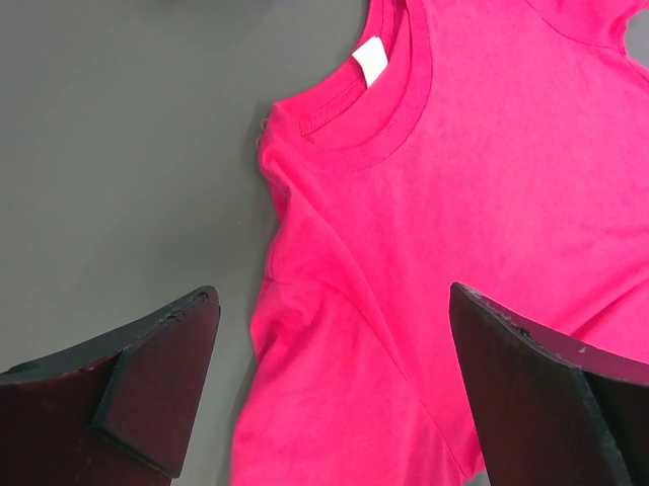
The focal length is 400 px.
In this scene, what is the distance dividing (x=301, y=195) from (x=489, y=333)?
0.183 metres

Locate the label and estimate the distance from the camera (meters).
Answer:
(368, 61), 0.297 meters

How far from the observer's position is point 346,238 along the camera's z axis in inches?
10.98

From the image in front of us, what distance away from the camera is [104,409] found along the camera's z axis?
0.076 meters

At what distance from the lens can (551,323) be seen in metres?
0.330

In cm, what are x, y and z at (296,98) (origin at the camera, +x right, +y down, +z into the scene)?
(-2.3, -10.1, 27.6)

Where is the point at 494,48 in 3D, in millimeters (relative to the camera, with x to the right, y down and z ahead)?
(145, -172, 345)

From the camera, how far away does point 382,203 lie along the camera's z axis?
0.292 m

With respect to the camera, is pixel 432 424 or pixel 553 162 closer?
pixel 432 424

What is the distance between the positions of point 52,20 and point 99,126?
69mm

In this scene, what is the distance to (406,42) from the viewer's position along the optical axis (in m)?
0.315

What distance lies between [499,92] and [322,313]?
0.246m

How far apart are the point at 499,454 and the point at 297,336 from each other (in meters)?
0.167

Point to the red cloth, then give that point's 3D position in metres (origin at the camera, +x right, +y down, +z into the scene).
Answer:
[456,203], at (0.101, -0.032, 0.314)

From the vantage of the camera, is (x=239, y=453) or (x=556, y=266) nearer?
(x=239, y=453)

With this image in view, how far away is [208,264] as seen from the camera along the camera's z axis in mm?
248

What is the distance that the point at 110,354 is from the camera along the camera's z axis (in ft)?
0.271

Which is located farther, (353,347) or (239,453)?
(353,347)

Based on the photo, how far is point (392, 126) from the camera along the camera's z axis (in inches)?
11.87
